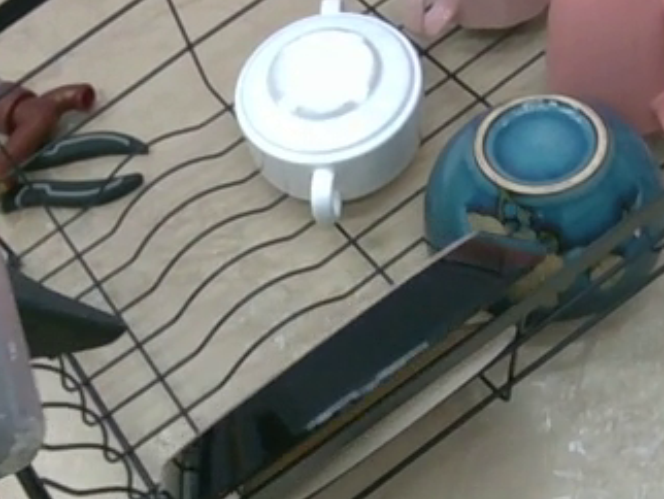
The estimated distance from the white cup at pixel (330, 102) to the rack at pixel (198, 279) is 13.4 centimeters.
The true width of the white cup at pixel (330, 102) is 10.8 centimeters.
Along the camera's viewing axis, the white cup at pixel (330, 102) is 48.9 centimeters out.
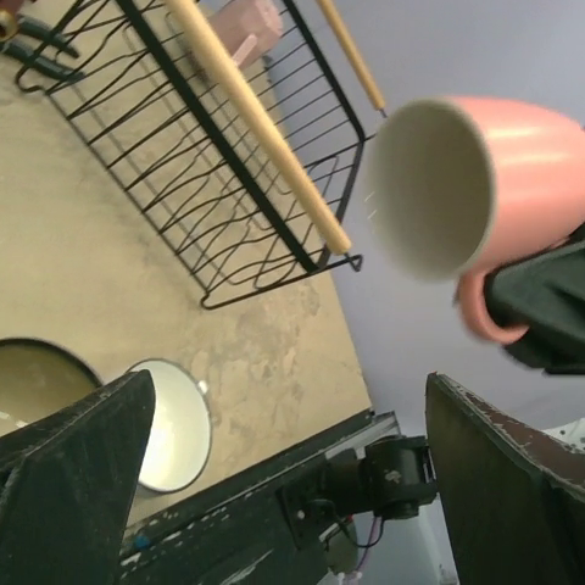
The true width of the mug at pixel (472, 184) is 9.7 centimeters.
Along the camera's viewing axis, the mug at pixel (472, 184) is 23.4 centimeters out.
